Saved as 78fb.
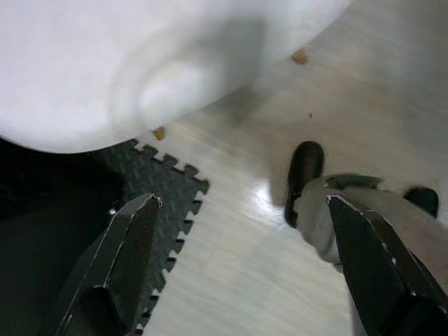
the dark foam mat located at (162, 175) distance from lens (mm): 664
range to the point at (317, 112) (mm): 615
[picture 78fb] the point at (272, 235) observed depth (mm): 655
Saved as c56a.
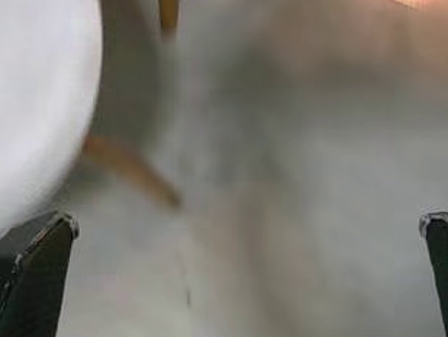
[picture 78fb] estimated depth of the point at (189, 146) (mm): 667
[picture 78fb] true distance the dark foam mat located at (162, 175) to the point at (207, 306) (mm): 330
